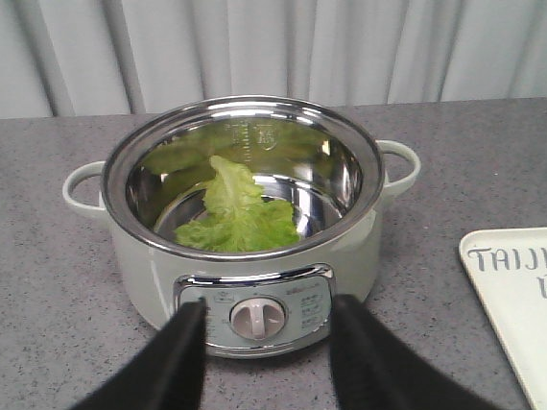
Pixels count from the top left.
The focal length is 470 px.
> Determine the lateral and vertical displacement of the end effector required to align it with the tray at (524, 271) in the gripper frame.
259 millimetres right, then 155 millimetres down
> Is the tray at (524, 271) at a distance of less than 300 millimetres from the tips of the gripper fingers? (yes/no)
no
